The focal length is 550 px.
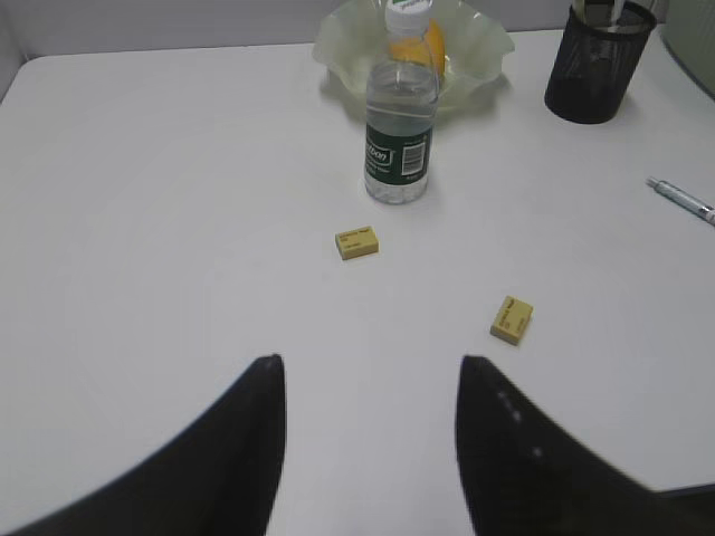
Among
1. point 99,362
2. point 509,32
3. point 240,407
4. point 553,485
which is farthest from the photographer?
point 509,32

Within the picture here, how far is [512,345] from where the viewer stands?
1.330ft

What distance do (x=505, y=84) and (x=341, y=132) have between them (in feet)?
0.696

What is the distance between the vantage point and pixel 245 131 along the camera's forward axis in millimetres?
581

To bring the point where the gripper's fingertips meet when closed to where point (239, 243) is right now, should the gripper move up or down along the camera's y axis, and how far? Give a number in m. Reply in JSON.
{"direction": "up", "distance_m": 0.038}

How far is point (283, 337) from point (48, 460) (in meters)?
0.165

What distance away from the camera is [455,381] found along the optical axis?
0.385 m

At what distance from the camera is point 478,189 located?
521 millimetres

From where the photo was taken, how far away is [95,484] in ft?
1.106

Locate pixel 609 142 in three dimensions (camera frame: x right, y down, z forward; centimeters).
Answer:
(25.9, -10.8, 57.1)

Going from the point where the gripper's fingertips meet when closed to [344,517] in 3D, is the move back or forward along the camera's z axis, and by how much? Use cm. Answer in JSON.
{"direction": "forward", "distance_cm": 20.5}

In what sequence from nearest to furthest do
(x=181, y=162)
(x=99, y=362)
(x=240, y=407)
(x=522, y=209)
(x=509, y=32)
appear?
(x=240, y=407), (x=99, y=362), (x=522, y=209), (x=181, y=162), (x=509, y=32)

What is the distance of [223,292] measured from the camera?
0.437 m

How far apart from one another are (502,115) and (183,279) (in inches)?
14.86

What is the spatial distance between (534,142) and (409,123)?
19.0cm

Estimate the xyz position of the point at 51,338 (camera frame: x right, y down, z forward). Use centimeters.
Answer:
(-22.4, 6.7, 40.7)

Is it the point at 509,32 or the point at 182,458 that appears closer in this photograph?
the point at 182,458

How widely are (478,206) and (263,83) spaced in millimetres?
303

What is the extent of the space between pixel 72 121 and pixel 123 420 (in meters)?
0.367

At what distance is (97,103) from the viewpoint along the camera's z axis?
24.11 inches

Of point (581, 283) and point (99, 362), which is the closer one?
point (99, 362)

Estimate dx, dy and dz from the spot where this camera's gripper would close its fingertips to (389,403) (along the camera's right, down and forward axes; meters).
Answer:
(0.019, 0.071, 0.254)

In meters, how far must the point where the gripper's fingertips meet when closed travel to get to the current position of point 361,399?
0.265

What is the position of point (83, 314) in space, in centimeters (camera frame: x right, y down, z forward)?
(-20.9, 5.1, 42.2)

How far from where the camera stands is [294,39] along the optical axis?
2.304 feet

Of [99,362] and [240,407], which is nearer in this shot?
[240,407]

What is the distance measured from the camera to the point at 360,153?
21.94 inches
